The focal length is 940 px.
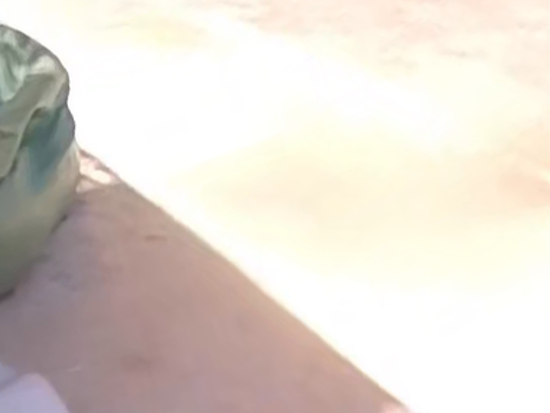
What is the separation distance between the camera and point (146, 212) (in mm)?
1706

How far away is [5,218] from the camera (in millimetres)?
1316

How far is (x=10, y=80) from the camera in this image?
4.885 feet

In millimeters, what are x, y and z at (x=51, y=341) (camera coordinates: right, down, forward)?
(-331, 199, 1362)

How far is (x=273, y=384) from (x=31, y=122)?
529 mm

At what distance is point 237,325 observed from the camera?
1.388 metres

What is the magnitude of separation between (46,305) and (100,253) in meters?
0.144

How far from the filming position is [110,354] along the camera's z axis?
135.4 centimetres

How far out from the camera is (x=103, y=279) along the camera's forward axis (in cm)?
147.9

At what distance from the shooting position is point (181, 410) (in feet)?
4.067

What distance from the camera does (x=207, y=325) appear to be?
139.3cm

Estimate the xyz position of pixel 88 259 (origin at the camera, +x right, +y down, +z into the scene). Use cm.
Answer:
(-30.4, 8.6, 151.5)

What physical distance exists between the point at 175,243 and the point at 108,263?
0.420 feet

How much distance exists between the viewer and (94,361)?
134.1cm

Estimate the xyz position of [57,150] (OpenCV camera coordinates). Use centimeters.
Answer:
(-33.9, -8.6, 144.9)
